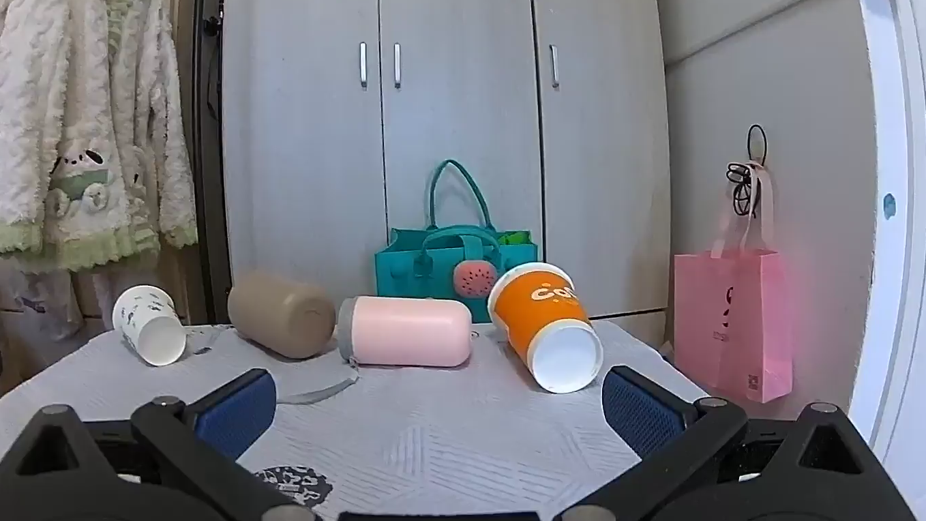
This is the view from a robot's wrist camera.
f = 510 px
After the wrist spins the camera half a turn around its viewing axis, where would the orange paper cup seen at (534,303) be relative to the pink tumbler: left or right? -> left
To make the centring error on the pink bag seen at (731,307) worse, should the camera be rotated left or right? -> left
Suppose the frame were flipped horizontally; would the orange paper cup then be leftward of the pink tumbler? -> yes
